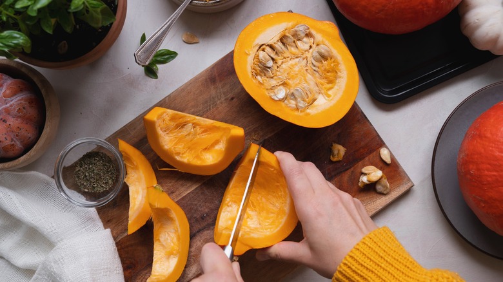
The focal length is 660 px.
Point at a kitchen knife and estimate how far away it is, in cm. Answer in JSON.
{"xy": [242, 208], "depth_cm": 77.0}
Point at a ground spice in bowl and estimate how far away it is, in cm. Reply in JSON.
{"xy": [95, 172], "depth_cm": 80.3}
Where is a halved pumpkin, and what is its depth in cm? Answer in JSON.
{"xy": [296, 69], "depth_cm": 78.7}
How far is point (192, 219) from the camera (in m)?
0.811
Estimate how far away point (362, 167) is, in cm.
81.6
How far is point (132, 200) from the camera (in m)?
0.792
